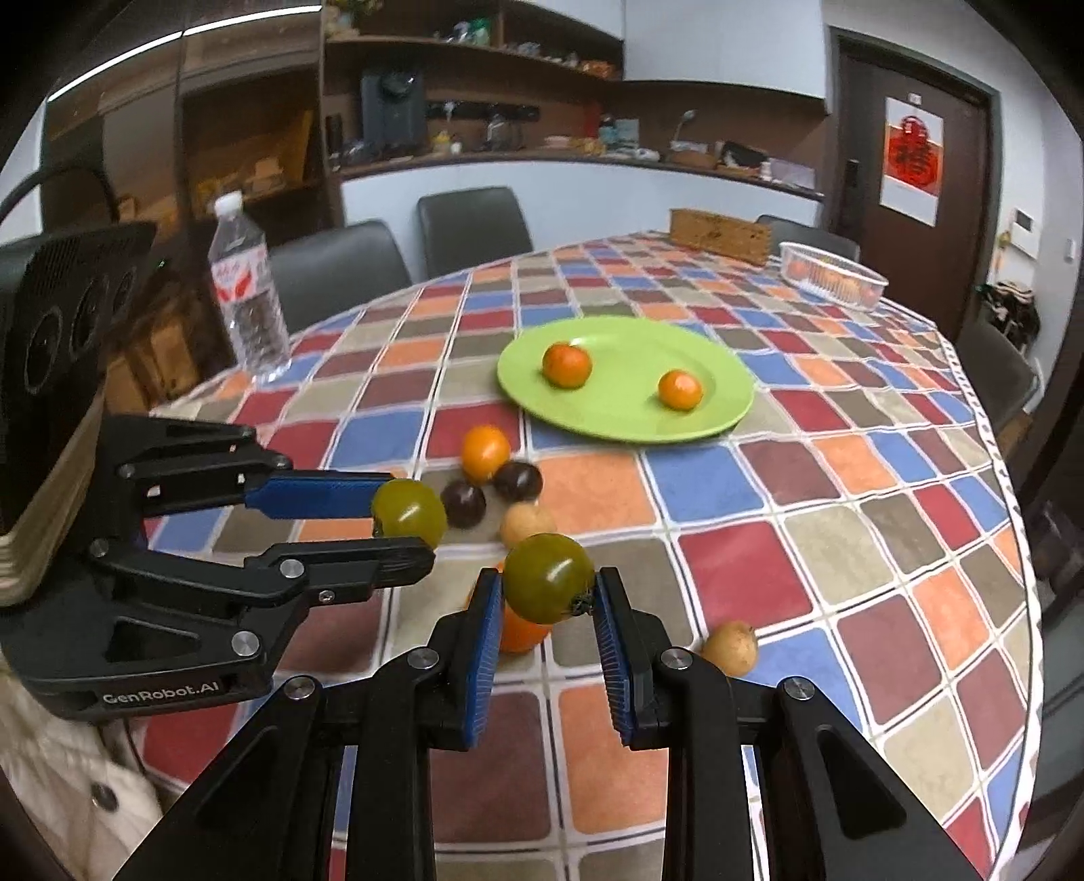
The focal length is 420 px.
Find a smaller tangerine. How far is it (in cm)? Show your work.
Pixel: (679, 390)
Edges: (658, 383), (702, 398)
Span in pixels = √((702 - 658)² + (398 - 383)²) = 46 px
True span ≈ 3.6 cm
Depth = focal length × true span / span in pixels = 420 × 3.6 / 46 = 32.9 cm
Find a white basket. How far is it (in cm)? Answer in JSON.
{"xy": [822, 273], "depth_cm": 64.4}
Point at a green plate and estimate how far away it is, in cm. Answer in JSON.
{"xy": [618, 405], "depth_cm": 32.1}
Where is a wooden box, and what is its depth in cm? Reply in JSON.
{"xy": [705, 230], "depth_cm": 84.7}
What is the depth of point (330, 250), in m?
0.785
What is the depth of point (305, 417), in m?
0.328
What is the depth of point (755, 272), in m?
0.746
